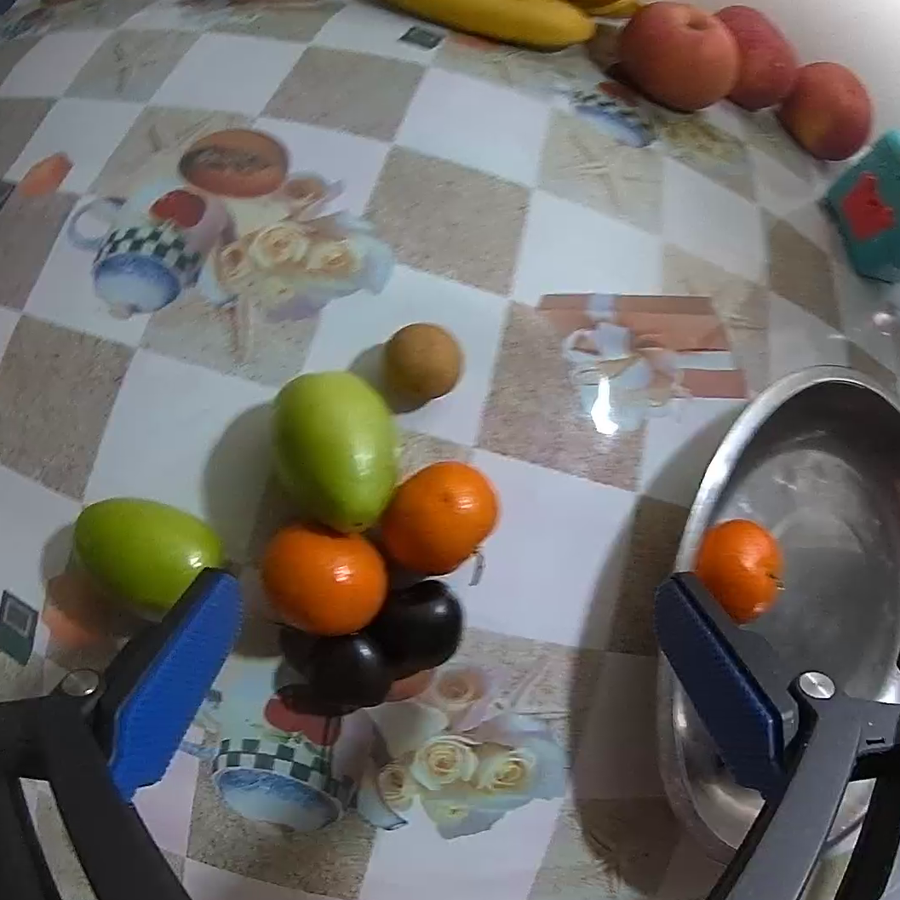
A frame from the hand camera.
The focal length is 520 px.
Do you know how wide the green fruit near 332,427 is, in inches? approx. 1.4 inches
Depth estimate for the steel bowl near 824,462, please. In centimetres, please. approx. 21.4 centimetres
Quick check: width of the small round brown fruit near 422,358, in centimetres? approx. 2.6 centimetres
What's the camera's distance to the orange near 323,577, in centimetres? approx. 13.7 centimetres
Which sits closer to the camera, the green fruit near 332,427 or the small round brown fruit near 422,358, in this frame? the green fruit
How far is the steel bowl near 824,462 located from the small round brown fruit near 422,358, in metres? approx. 0.209 metres
